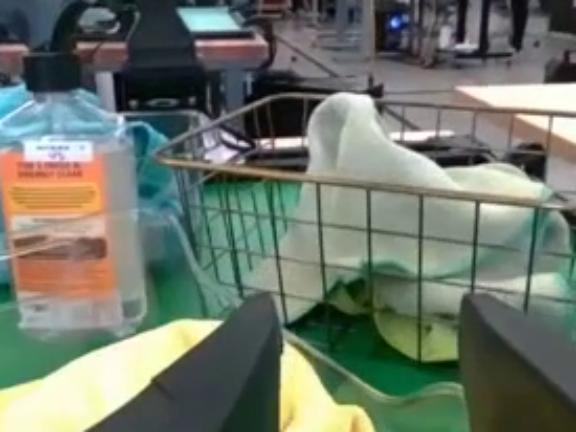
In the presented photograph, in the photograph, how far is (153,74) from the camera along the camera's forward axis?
0.716 metres

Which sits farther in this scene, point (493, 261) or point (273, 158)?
point (273, 158)

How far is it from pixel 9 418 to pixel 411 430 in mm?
219

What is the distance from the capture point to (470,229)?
0.359 m

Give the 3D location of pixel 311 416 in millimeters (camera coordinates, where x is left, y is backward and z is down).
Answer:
(-8, -230, 68)

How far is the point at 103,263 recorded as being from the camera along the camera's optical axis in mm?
431

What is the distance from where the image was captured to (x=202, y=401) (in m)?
0.070

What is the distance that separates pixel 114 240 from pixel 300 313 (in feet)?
0.425

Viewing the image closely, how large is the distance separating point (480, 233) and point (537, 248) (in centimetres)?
3.2

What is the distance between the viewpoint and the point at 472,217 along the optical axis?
1.161 feet

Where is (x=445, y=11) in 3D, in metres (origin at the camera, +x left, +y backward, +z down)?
(-1.219, -5.229, -1.580)

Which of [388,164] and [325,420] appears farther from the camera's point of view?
[388,164]

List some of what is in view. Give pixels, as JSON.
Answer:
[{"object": "wire basket", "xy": [430, 206]}]

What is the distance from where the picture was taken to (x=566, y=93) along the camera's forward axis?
113.9 cm

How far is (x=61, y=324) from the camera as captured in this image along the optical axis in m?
0.444

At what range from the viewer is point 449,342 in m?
0.403

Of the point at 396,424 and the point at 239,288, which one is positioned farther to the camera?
the point at 239,288

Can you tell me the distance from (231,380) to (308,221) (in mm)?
318
